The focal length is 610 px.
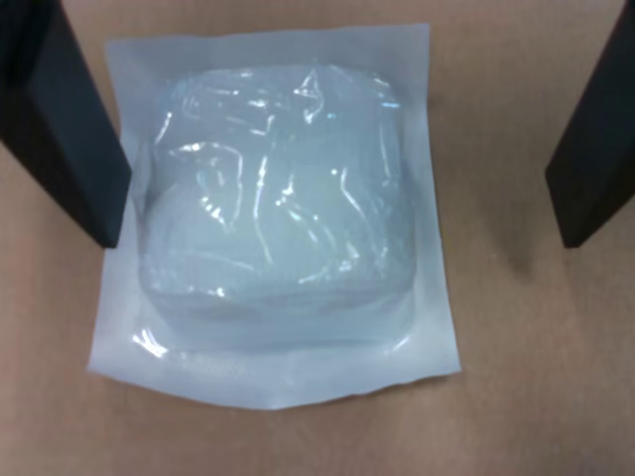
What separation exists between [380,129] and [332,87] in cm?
1.2

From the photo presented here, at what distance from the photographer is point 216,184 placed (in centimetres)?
10.9

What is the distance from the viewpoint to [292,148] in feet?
0.368

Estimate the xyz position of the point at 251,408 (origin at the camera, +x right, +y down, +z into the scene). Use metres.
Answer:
(-0.013, 0.033, 0.119)

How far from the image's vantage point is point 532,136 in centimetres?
14.4

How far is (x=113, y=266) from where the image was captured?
0.425 ft

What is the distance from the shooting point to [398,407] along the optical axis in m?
0.121

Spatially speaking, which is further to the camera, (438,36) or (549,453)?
(438,36)

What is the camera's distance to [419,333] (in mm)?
124

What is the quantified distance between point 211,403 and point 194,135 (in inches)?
2.03

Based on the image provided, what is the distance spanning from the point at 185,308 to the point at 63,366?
34 mm

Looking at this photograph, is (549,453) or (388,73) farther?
(388,73)

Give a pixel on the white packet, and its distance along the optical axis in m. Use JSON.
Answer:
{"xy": [283, 213], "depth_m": 0.108}

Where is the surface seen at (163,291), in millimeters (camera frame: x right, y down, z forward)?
(-27, 10, 107)

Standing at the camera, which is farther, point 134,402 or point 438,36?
point 438,36

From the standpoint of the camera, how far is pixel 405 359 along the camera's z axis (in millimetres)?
122

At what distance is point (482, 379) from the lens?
123 mm

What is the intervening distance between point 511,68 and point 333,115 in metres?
0.061
